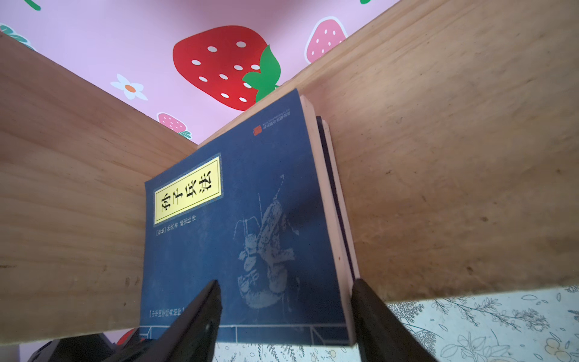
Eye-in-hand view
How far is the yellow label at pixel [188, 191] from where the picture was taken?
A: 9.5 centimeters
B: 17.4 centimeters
B
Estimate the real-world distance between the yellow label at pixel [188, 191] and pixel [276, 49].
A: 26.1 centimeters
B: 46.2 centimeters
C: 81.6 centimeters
A
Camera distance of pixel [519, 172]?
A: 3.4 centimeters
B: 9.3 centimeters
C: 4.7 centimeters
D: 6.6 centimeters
B
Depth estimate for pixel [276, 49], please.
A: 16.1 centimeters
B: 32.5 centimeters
B
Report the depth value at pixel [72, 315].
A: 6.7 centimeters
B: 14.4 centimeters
B
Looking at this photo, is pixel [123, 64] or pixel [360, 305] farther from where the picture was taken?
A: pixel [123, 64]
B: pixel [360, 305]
A
